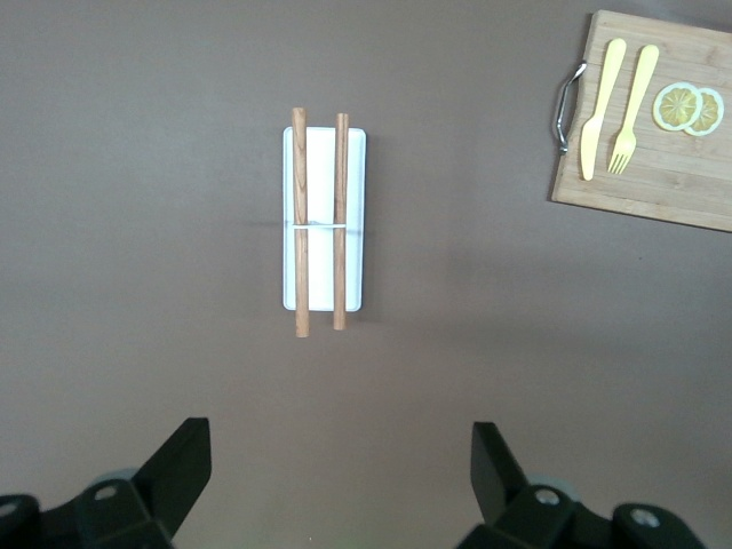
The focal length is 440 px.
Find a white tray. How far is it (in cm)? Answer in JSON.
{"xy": [321, 137], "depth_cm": 56.8}
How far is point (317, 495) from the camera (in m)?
0.66
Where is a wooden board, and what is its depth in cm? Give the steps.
Position in the image: (677, 176)
Endpoints: (641, 215), (675, 24)
Size in the image = √((675 - 641)² + (215 - 24)²) = 194 px
Actual size ≈ 24.1 cm
Depth = focal length × actual size / size in the image = 440 × 24.1 / 194 = 54.7 cm
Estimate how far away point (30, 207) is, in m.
0.58
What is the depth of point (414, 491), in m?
0.66
